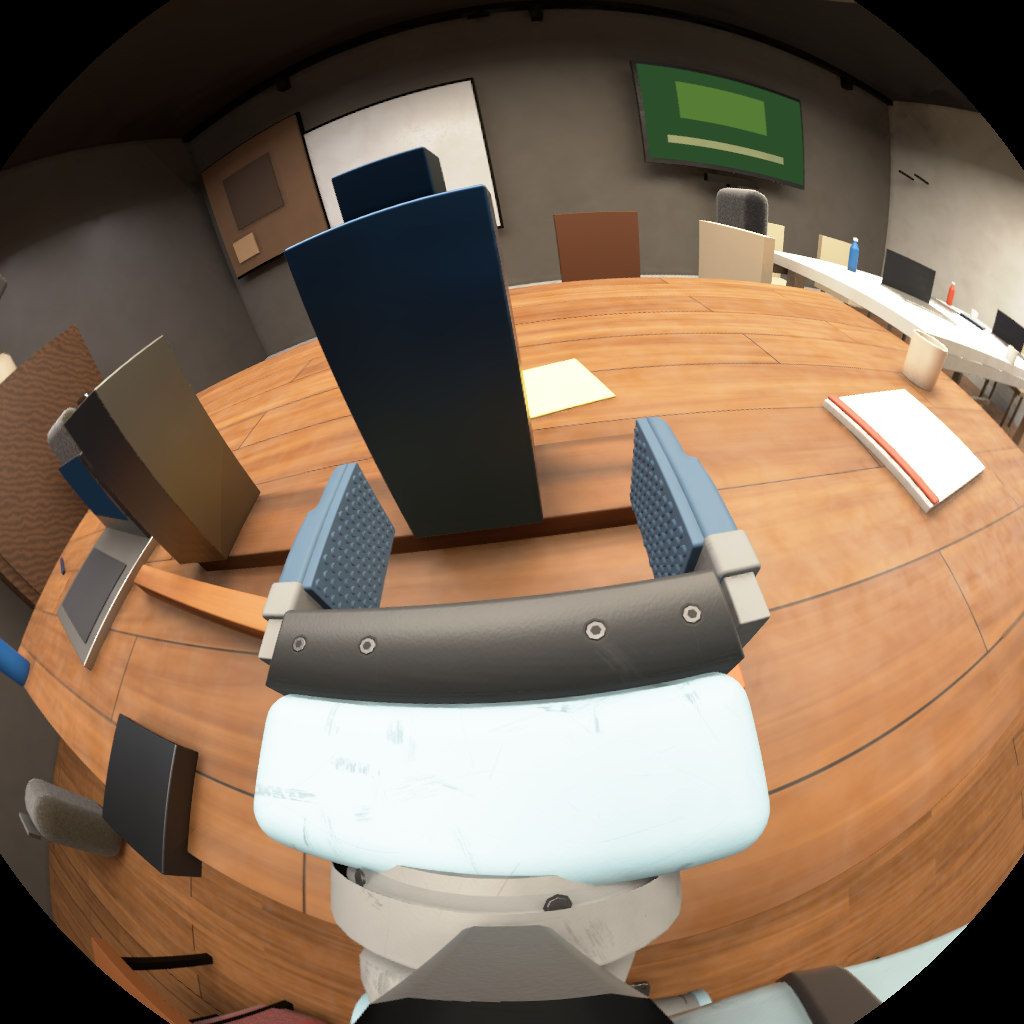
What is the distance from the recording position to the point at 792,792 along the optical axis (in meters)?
0.127

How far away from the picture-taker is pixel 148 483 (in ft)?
0.717

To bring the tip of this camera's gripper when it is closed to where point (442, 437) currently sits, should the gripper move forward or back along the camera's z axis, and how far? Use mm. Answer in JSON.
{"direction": "forward", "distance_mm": 81}

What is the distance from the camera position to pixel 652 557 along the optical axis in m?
0.112

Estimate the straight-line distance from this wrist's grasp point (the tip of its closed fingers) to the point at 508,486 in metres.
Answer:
0.112

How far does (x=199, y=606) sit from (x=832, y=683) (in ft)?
1.694

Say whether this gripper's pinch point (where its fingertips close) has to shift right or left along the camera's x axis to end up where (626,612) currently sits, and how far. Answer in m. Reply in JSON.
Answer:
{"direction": "right", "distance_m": 0.025}

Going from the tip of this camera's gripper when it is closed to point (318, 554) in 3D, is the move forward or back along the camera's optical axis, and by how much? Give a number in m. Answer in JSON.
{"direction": "back", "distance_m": 0.037}

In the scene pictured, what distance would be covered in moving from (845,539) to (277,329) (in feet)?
15.897

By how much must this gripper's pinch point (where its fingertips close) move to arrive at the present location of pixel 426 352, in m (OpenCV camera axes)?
(-0.039, -0.069, 0.041)

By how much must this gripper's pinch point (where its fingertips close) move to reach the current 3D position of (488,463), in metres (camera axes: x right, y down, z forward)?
(-0.010, -0.019, 0.097)

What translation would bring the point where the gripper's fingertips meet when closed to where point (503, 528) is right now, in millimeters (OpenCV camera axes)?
(-2, 24, 150)

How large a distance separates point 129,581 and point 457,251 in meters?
0.613

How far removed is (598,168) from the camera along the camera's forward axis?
7.681 feet

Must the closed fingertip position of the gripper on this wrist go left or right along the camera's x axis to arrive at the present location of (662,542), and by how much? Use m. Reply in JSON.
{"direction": "right", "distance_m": 0.048}

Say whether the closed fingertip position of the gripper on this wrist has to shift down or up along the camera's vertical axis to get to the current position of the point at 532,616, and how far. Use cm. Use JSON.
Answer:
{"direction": "down", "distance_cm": 3.0}

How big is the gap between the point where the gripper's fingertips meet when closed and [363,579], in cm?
5.9

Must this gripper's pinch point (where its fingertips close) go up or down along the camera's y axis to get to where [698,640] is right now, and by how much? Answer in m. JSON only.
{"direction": "down", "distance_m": 0.034}

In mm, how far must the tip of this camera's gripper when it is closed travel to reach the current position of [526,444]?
92

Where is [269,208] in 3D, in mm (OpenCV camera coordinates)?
(-2337, -2925, 2162)
